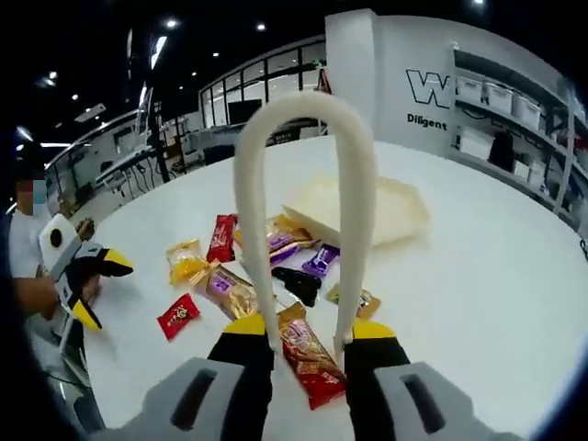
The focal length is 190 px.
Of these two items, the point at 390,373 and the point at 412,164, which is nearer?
the point at 390,373

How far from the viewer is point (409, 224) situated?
0.231 m

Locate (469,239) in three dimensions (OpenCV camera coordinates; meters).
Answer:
(0.257, 0.014, 0.223)

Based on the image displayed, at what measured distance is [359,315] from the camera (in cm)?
14.4

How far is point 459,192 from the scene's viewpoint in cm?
37.4

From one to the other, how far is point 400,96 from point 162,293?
2.749m

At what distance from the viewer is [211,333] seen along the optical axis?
137mm

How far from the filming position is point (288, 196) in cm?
34.7

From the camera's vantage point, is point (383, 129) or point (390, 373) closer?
point (390, 373)

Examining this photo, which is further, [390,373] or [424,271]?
[424,271]

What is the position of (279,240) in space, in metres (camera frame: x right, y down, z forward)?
(-0.028, 0.011, 0.212)

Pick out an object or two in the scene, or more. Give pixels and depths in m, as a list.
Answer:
- shallow cream container (386, 207): 0.286 m
- red snack packet (310, 360): 0.100 m

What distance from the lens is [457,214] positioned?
0.284 metres

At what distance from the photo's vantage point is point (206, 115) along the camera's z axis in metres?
4.457

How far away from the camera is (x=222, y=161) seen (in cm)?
62.7

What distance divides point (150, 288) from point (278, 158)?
522mm

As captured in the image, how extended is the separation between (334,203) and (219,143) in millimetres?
2851

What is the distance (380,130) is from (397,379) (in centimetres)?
264.9
